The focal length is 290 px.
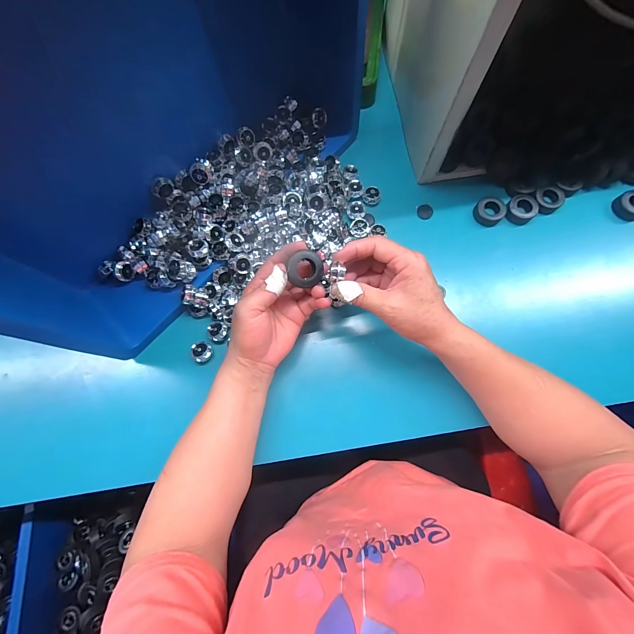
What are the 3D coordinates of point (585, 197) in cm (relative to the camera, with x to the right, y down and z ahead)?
(37.7, -16.9, 41.5)

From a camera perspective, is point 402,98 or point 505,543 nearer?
point 505,543

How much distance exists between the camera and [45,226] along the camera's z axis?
33.9 centimetres

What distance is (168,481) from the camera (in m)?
0.286

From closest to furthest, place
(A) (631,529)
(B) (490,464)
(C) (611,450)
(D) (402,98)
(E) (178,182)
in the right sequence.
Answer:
(A) (631,529)
(C) (611,450)
(E) (178,182)
(D) (402,98)
(B) (490,464)

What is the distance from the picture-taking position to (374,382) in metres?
0.380

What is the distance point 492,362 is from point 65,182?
1.692 feet

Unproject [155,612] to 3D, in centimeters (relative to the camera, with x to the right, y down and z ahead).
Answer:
(-11.9, 21.9, 21.8)

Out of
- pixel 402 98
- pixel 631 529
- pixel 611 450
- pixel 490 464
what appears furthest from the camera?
pixel 490 464

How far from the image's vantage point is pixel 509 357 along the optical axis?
286 millimetres

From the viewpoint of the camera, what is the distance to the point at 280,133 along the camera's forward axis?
0.412m

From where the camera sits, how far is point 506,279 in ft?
1.267

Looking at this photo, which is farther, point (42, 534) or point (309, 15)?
point (42, 534)

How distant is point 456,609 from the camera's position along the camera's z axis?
7.01 inches

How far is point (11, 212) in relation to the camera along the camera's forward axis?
0.306 m

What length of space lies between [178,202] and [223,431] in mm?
286

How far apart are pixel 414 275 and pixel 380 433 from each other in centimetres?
21.1

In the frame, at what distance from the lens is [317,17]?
373mm

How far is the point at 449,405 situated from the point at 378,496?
0.129 m

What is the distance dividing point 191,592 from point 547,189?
60.1 centimetres

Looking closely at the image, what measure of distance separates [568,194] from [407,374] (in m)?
0.340

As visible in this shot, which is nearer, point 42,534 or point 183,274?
point 183,274

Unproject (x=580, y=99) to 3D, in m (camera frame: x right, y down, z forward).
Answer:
(0.350, -0.290, 0.392)
